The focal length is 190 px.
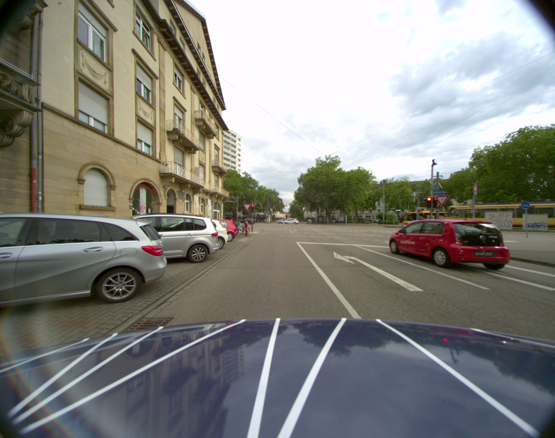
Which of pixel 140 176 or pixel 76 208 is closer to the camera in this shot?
pixel 76 208

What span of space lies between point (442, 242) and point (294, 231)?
17455 mm

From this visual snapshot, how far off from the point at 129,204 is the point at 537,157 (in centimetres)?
6240

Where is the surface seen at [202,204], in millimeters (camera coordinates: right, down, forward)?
(-8830, -1888, 22640)

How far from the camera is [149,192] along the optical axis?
14896mm

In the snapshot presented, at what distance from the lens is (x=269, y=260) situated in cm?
789

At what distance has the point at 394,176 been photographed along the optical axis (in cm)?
7813

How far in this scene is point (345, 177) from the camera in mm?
52477

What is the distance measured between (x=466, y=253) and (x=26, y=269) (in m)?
9.04

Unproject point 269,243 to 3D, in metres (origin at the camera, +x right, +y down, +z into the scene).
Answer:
(-0.65, 1.51, 13.47)

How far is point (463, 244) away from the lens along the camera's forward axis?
5422 mm

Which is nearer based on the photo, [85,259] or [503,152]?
[85,259]

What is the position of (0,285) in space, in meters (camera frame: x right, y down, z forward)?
(-3.84, 0.89, 2.69)

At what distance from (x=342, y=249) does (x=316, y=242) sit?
324 cm

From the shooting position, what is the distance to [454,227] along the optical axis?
5631mm

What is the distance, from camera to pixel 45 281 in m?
2.93

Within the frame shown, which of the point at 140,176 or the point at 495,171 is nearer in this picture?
the point at 140,176

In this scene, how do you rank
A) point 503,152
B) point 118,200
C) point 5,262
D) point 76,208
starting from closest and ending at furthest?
1. point 5,262
2. point 76,208
3. point 118,200
4. point 503,152

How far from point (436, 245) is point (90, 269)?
831 centimetres

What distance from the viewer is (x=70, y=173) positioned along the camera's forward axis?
8.24 m

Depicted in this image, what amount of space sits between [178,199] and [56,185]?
925 cm

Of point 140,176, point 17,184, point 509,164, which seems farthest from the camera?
point 509,164

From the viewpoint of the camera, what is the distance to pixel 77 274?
3.14 meters
